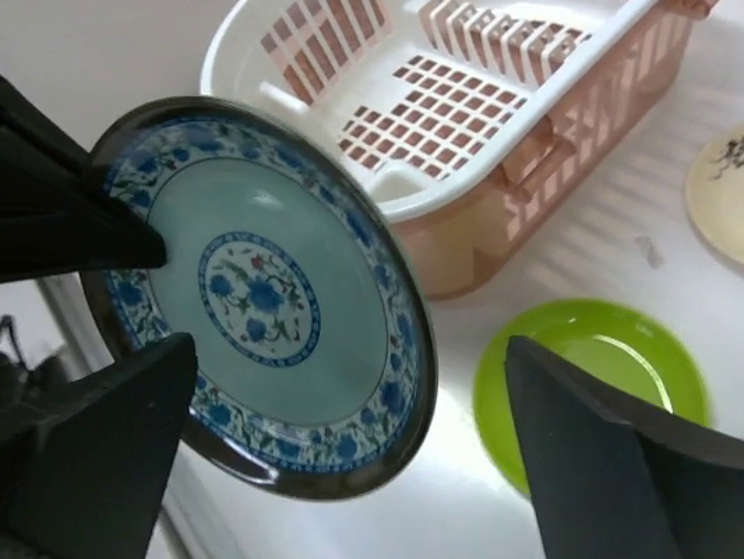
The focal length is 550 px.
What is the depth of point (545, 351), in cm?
12.6
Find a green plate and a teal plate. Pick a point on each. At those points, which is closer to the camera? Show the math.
Green plate: at (610, 340), depth ≈ 39.2 cm
Teal plate: at (288, 280), depth ≈ 18.6 cm
Compare the depths: 18.6 < 39.2
Closer: teal plate
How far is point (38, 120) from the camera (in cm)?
19.5
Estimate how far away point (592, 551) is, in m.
0.092
